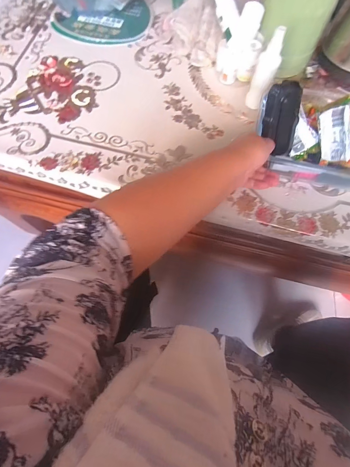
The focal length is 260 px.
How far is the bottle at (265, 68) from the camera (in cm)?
45.6
